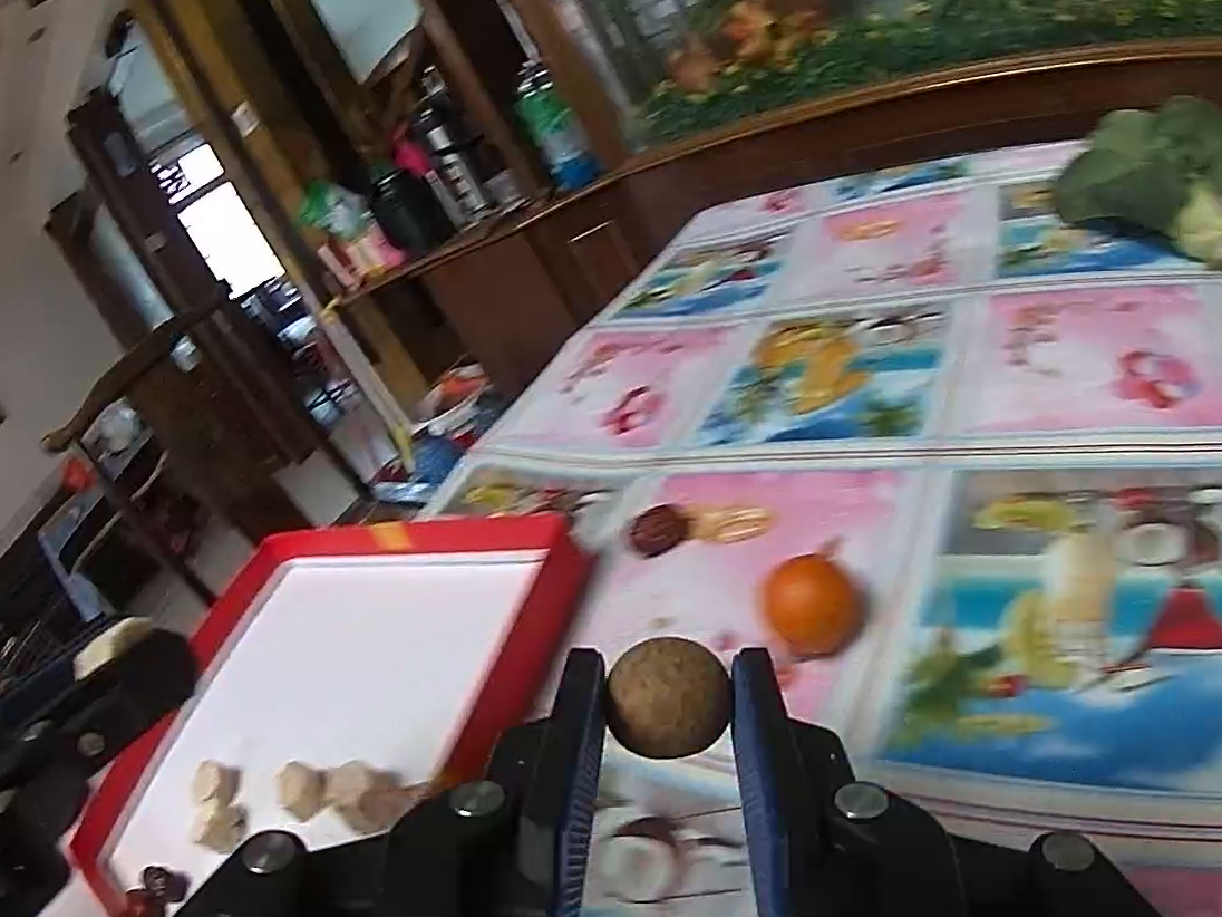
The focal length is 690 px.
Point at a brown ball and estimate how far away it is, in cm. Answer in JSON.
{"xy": [668, 698], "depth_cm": 10.9}
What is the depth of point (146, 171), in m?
2.576
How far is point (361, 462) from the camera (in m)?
2.943
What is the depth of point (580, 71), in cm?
128.3
